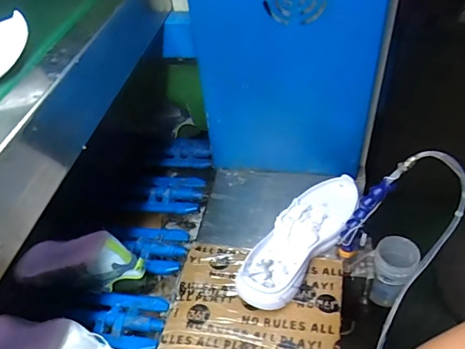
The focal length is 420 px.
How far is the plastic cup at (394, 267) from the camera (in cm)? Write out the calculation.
Opposite edges: (409, 239), (370, 301)
Real size ≈ 13.1 cm
Size in the image = √((409 − 370)² + (301 − 239)²) = 73 px
Depth = focal length × real size / size in the image = 420 × 13.1 / 73 = 75.4 cm
